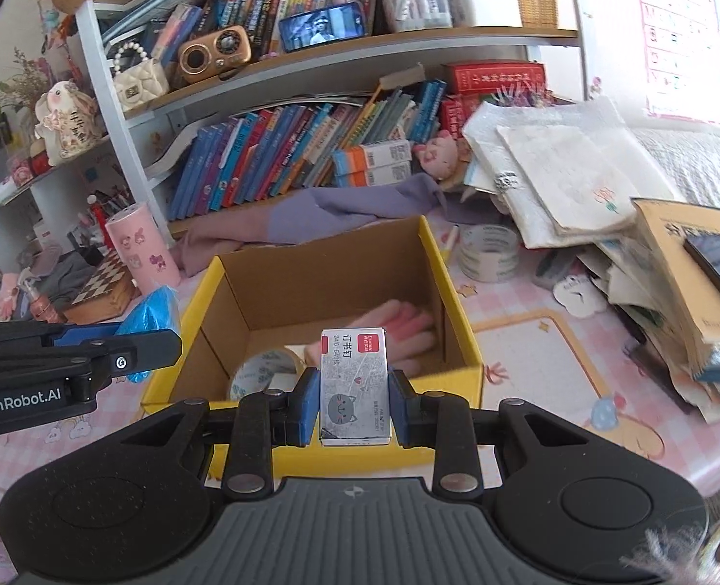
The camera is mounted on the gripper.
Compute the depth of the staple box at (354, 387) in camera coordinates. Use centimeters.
About 13.8cm
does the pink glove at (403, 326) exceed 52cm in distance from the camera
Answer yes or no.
No
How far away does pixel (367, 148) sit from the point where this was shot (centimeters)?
About 64.0cm
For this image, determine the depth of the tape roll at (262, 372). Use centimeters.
About 34.2cm
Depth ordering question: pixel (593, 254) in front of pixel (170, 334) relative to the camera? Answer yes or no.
No
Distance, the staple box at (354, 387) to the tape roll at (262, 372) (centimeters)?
About 22.9cm
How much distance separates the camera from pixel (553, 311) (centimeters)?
About 38.6cm
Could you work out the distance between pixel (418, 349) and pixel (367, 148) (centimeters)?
About 42.5cm
